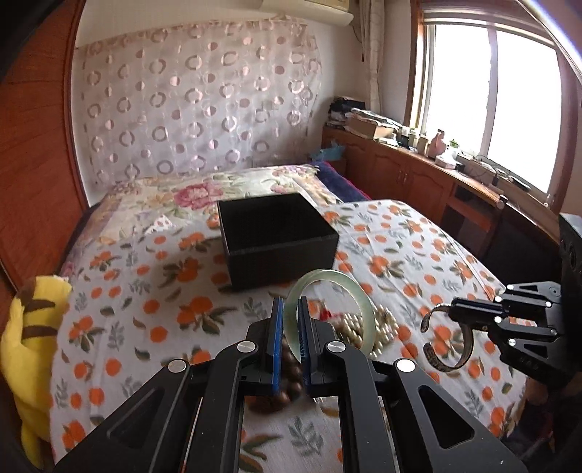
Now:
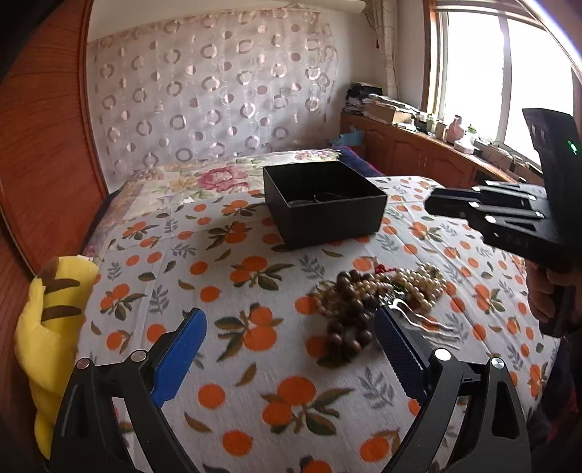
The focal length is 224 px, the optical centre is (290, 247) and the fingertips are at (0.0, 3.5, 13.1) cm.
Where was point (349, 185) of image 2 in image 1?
[303, 222]
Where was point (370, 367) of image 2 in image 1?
[301, 417]
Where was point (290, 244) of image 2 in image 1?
[235, 286]
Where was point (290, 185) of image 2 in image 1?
[241, 223]
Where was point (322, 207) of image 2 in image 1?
[264, 253]
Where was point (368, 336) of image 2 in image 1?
[298, 389]
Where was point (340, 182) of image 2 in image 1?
[294, 220]
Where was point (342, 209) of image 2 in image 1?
[287, 254]
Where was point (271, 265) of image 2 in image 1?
[216, 308]
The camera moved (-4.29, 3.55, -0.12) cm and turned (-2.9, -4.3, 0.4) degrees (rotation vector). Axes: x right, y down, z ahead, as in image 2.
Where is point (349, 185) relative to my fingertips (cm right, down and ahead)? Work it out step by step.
In image 1: (303, 222)
Lens distortion: too large to triangulate
Depth by eye ≈ 32.3 cm
Right of the camera ≈ 8.8 cm
Down from the camera ≈ -9.4 cm
From the fingertips = (right, down, depth) - fingertips = (8.8, -9.4, 32.3) - (0.0, 3.5, 13.1) = (8.8, -12.9, 19.2) cm
If I closed now, would that point be between the fingertips? no
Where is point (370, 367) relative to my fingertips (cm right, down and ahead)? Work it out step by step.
In image 1: (301, 417)
Lens distortion: too large to triangulate
Depth by eye ≈ 15.1 cm
Right of the camera ≈ 6.3 cm
Down from the camera ≈ 9.5 cm
From the fingertips = (right, down, depth) - fingertips = (6.3, 9.5, 15.1) - (0.0, 3.5, 13.1) = (6.3, 6.0, 2.0) cm
If I closed now, would that point be between the fingertips? no
